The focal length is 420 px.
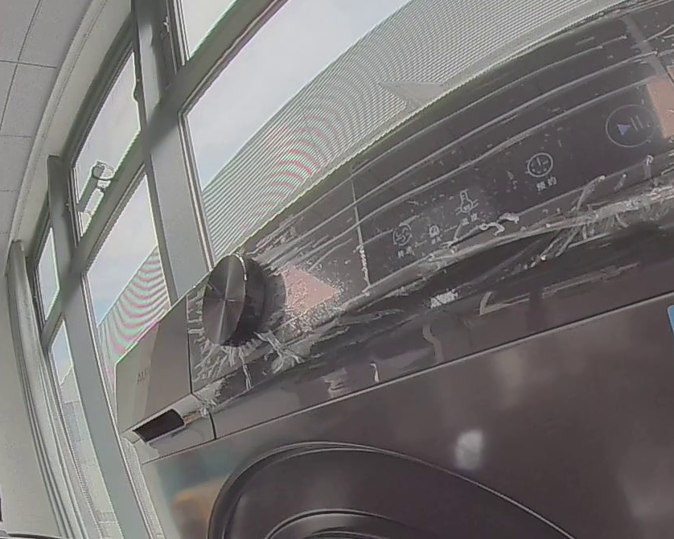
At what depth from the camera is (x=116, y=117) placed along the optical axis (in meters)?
2.247

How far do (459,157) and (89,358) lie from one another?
282.4 centimetres

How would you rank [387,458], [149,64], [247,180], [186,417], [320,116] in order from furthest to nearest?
[149,64] → [247,180] → [320,116] → [186,417] → [387,458]

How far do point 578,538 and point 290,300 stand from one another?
7.72 inches

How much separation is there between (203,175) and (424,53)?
0.975m

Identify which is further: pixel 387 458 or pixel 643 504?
pixel 387 458

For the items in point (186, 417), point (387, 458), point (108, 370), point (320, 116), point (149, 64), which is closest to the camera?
point (387, 458)

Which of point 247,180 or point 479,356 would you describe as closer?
point 479,356

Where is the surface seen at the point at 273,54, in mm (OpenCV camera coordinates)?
(-222, -733, 1417)

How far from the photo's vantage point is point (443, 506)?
18.3cm

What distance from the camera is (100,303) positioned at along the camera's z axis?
2.412 meters

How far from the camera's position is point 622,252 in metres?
0.135

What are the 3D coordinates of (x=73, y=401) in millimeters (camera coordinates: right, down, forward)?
(-2078, 891, 2903)

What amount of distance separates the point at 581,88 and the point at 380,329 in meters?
0.138

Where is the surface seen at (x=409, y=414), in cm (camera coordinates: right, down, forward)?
(3.5, 7.0, 19.4)

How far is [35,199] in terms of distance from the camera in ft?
10.419

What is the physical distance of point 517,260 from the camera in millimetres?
158

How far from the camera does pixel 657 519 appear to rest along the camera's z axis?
0.370 ft

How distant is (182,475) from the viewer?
360 millimetres

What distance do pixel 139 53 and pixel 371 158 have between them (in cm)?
205.7

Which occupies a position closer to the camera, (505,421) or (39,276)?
(505,421)

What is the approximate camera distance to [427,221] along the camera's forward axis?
0.622 ft

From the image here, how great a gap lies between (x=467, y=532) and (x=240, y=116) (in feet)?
5.102
